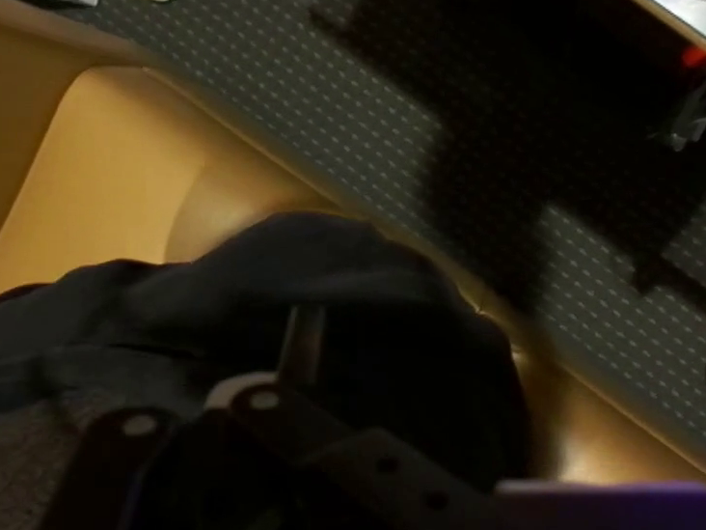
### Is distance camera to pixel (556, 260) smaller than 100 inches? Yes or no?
yes

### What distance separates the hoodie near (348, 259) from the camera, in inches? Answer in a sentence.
In camera coordinates, the hoodie near (348, 259) has a depth of 22.9 inches.

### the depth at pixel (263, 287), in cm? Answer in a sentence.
In camera coordinates, pixel (263, 287) has a depth of 46.2 centimetres.

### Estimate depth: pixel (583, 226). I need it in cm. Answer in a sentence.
Looking through the camera, pixel (583, 226) is about 120.5 centimetres away.

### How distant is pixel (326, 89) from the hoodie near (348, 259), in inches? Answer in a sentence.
The straight-line distance between the hoodie near (348, 259) and pixel (326, 89) is 30.0 inches.

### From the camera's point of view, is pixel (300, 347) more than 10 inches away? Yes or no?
no

